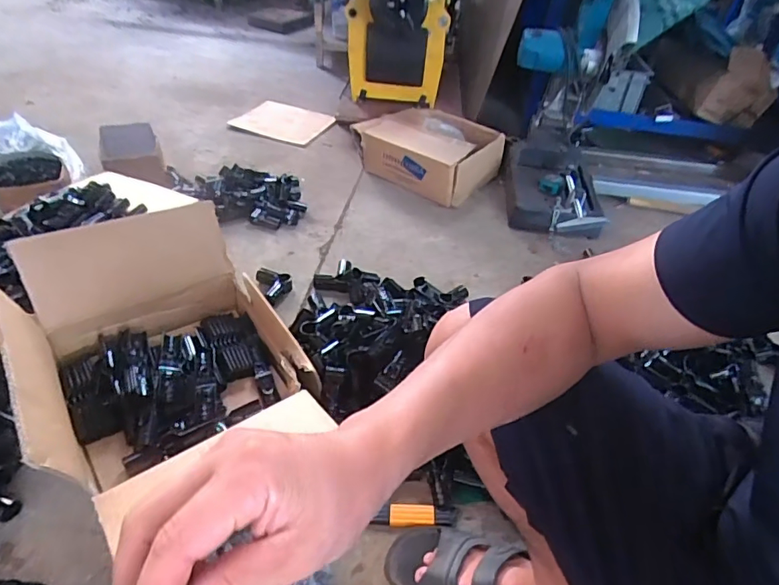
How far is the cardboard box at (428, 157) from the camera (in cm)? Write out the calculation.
Endpoints: (353, 124), (493, 178)
Real size ≈ 45.1 cm
Size in pixels = √((493 − 353)² + (178 − 124)²) = 150 px
Focal length ≈ 500 px
Distance = focal length × real size / size in pixels = 500 × 45.1 / 150 = 150.3 cm
